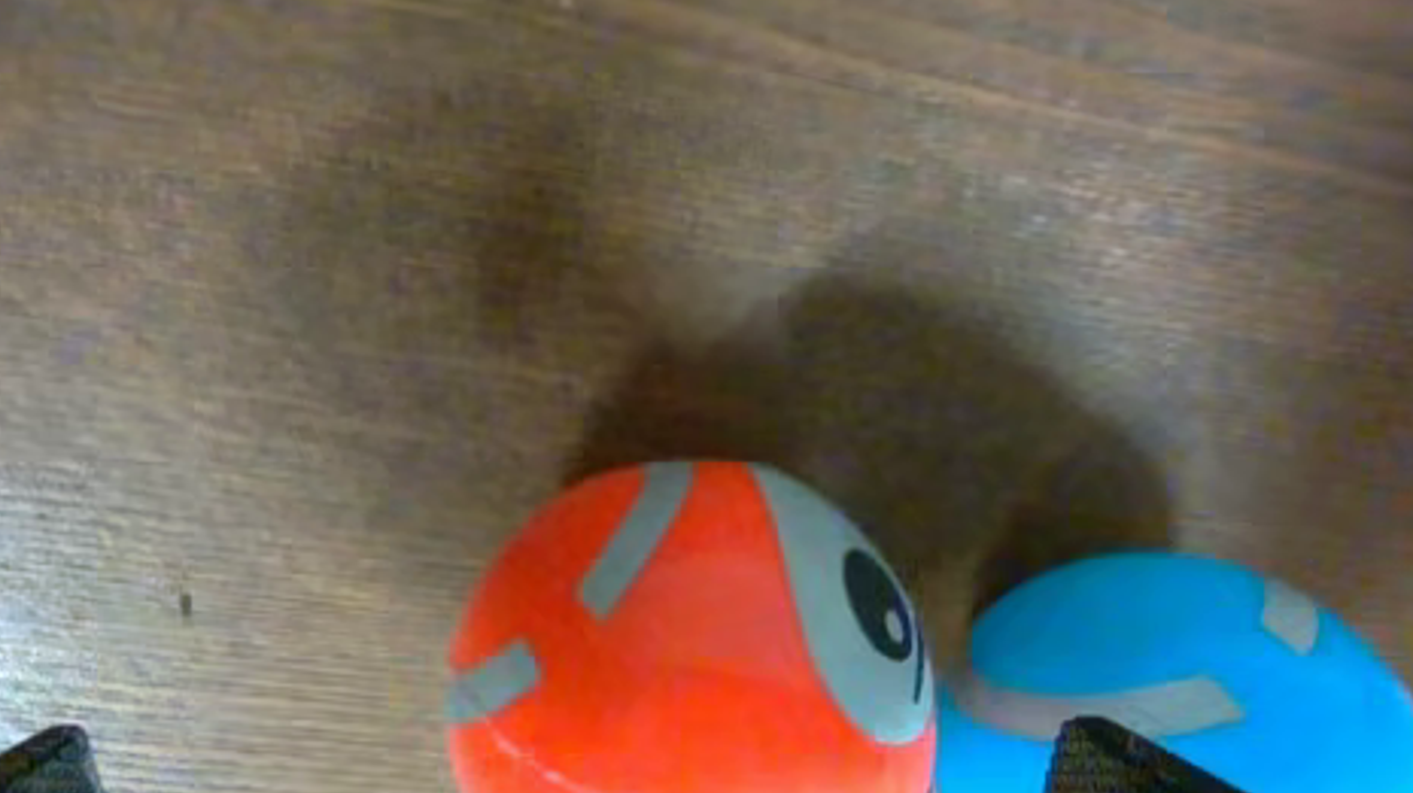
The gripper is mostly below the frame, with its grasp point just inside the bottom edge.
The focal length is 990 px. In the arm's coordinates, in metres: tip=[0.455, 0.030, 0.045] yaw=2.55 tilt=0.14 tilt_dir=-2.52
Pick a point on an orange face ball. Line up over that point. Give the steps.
Orange face ball: at (694, 688)
Where the gripper would land: (576, 763)
Offset right in the picture: about 0.011 m
Offset up in the picture: about 0.007 m
Picture right, in the arm's axes = (cos(yaw), sin(yaw)) = (cos(2.55), sin(2.55)) = (-0.830, 0.558)
Picture up, in the arm's axes = (-sin(yaw), cos(yaw)) = (-0.558, -0.830)
Move = offset right * picture right + offset up * picture up = 0.011 * (-0.830, 0.558) + 0.007 * (-0.558, -0.830) = (-0.013, 0.000) m
Target = tip + move = (0.455, 0.030) + (-0.013, 0.000) = (0.442, 0.030) m
Length of the move = sqrt((-0.013)^2 + 0.000^2) = 0.013 m
Lined up before moving (within 0.02 m)? 0.013 < 0.02, so yes
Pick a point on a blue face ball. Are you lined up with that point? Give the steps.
Blue face ball: at (1168, 642)
Where the gripper would land: (576, 763)
Offset right in the picture: about 0.069 m
Offset up in the picture: about 0.003 m
Picture right, in the arm's axes = (cos(yaw), sin(yaw)) = (cos(2.55), sin(2.55)) = (-0.830, 0.558)
Picture up, in the arm's axes = (-sin(yaw), cos(yaw)) = (-0.558, -0.830)
Move = offset right * picture right + offset up * picture up = 0.069 * (-0.830, 0.558) + 0.003 * (-0.558, -0.830) = (-0.059, 0.036) m
Target = tip + move = (0.455, 0.030) + (-0.059, 0.036) = (0.396, 0.066) m
Length of the move = sqrt((-0.059)^2 + 0.036^2) = 0.069 m
Lined up (within 0.02 m)? 0.069 >= 0.02, so no
